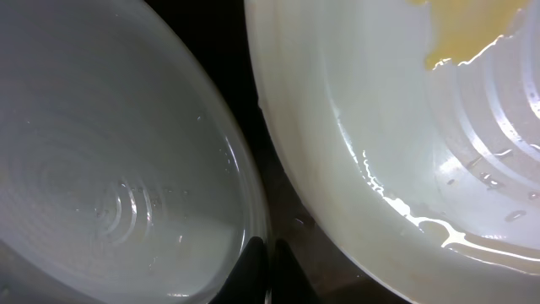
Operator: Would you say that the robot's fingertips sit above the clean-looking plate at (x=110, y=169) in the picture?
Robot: no
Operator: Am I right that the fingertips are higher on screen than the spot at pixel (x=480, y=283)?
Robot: yes
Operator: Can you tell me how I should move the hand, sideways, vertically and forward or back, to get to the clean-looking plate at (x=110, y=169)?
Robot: left: 6.4 centimeters, up: 1.9 centimeters, forward: 2.5 centimeters
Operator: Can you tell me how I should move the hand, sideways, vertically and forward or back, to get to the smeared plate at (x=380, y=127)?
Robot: right: 3.1 centimeters, up: 4.6 centimeters, forward: 0.0 centimeters
